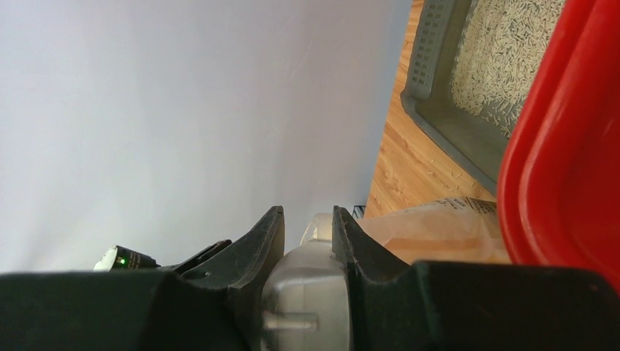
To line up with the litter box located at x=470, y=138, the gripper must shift right.
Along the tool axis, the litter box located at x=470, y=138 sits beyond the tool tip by 7in.
